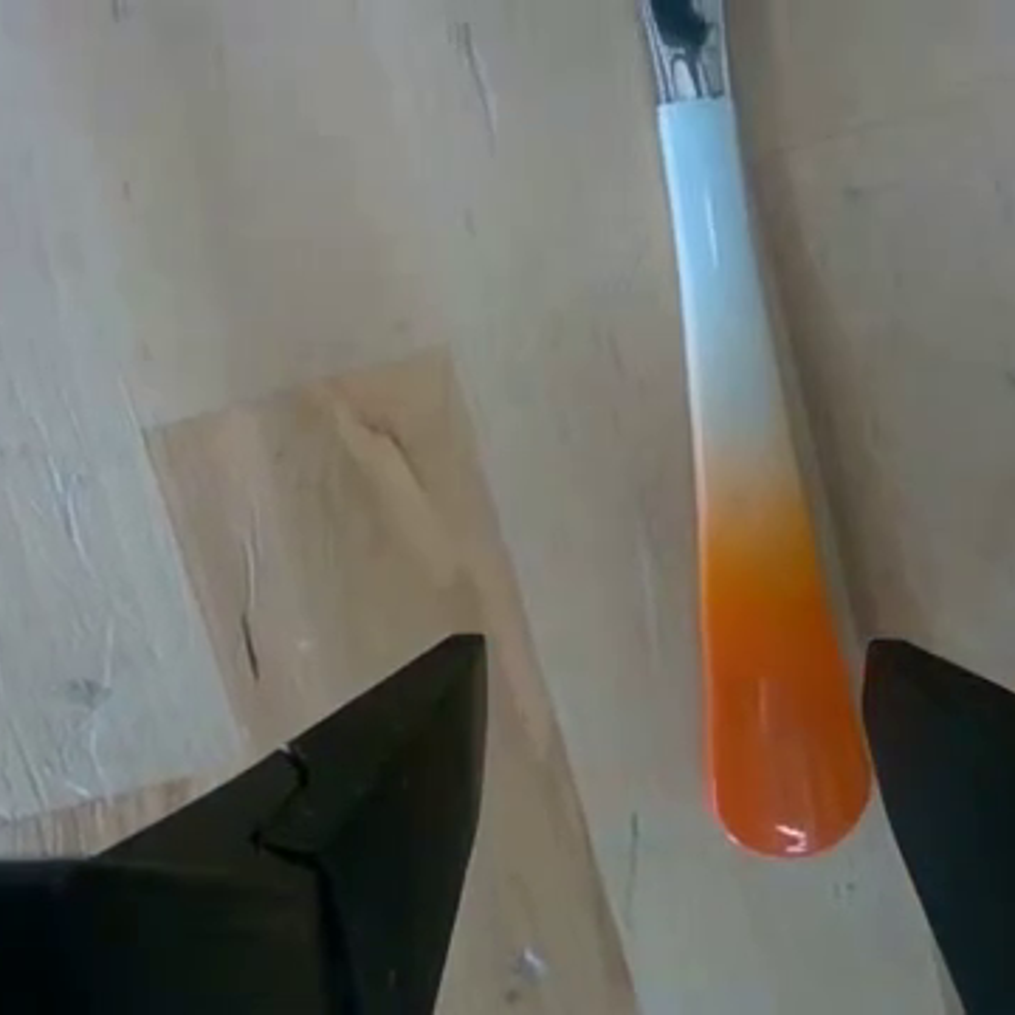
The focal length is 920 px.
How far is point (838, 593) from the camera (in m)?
0.128
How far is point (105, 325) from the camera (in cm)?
12.3
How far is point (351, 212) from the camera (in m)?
0.121
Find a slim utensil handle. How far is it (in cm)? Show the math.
Location: (788, 745)
Endpoints: (676, 102), (801, 853)
Span in pixels = sqrt((801 - 676)**2 + (853 - 102)**2) = 761 px
Physical span ~ 10.1 cm
Distance from the camera = focal length * physical span / span in pixels = 920 * 10.1 / 761 = 12.2 cm
